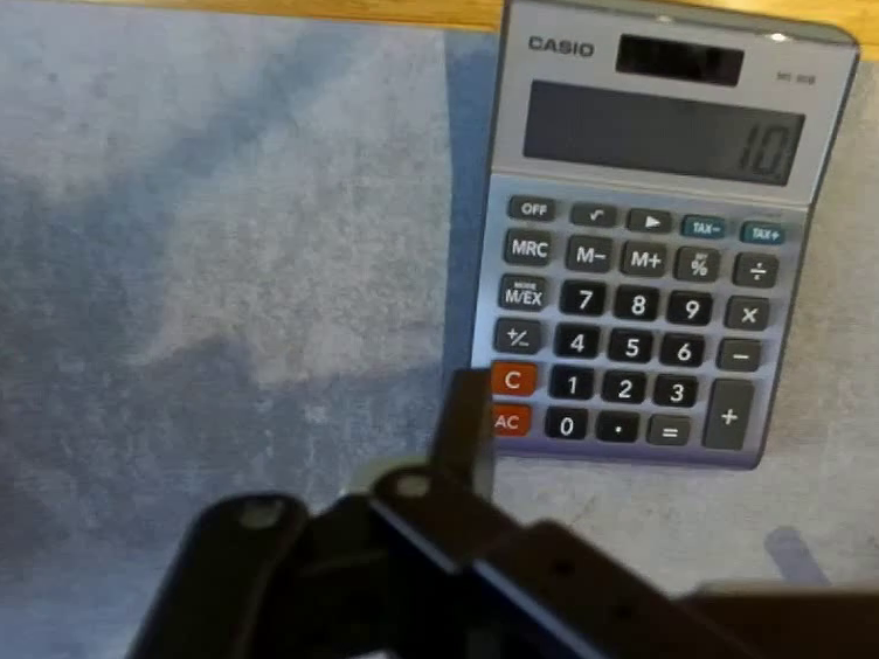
Question: Judging true size rather than image size, which is larger, the display located at column 595, row 125 or the calculator?
Answer: calculator

Question: Teleop here, how wide is the display located at column 595, row 125 so I can set the jaws, in centimeters? Number only.
Answer: 2.2

Question: the calculator how wide
I need it in centimeters. Number only.
Answer: 10.0

